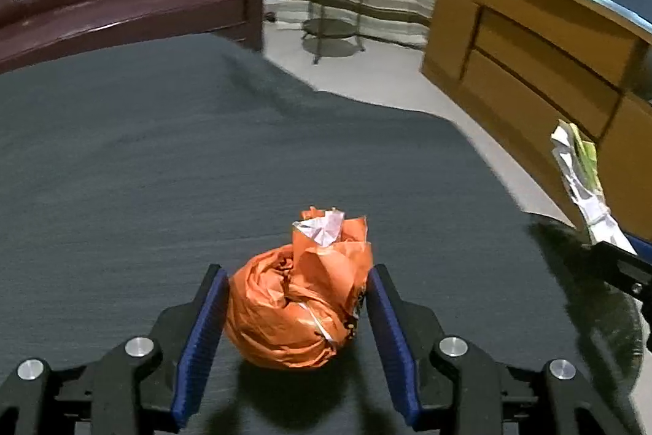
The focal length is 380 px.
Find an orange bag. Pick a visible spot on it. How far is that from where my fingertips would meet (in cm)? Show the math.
Where the fingertips would meet: pixel (298, 280), depth ≈ 13.1 cm
Orange bag: pixel (293, 296), depth ≈ 10.5 cm
Ahead = object depth - fingertip depth = 10.5 - 13.1 = -2.6 cm
Right of the fingertips ≈ -0.1 cm
Down from the fingertips ≈ -0.2 cm
Distance = sqrt(ahead^2 + right^2 + down^2) = sqrt((-2.6)^2 + (-0.1)^2 + (-0.2)^2) = 2.6 cm
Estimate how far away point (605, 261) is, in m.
0.14
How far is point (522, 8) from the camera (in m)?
1.00
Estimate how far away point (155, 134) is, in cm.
26.4
